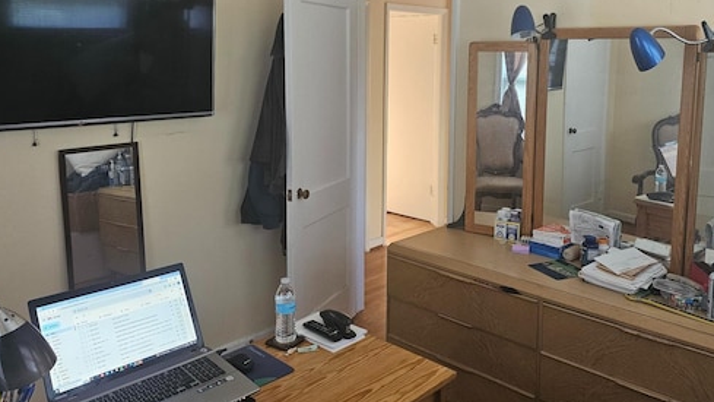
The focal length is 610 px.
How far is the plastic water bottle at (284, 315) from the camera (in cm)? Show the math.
Edge pixels: (285, 277), (285, 345)
Actual span ≈ 21.6 cm
Span in pixels = 345 - 277 = 68 px
Depth = focal length · actual span / span in pixels = 610 · 21.6 / 68 = 193.8 cm
